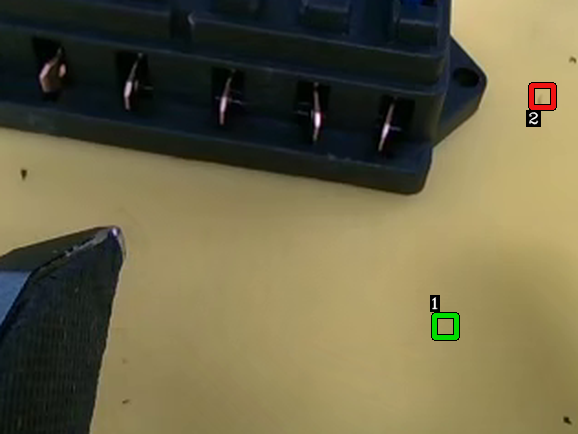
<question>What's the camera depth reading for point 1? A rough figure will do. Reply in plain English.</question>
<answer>Somewhere near 12 cm.</answer>
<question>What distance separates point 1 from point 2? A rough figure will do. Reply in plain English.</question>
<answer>They're about 6 cm apart.</answer>
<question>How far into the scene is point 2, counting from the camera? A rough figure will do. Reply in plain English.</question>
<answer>About 15 cm.</answer>
